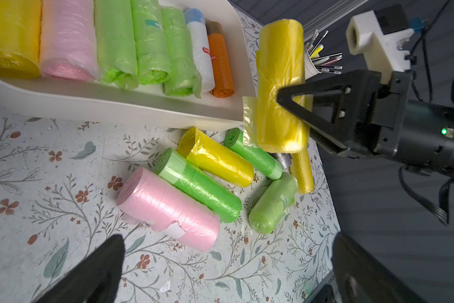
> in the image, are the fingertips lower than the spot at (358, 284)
No
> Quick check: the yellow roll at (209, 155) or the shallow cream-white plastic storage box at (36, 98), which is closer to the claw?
The shallow cream-white plastic storage box
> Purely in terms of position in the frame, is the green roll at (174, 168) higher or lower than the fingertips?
Higher
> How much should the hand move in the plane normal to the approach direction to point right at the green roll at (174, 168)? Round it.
7 centimetres left / 9 centimetres down
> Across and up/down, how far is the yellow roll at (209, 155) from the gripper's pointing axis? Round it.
3 centimetres left / 10 centimetres down
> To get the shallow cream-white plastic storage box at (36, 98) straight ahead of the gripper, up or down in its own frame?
Up
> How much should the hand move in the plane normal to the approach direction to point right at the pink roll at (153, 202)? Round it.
8 centimetres left / 9 centimetres down
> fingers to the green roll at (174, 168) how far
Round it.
20 centimetres
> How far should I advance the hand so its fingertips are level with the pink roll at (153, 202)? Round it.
11 centimetres
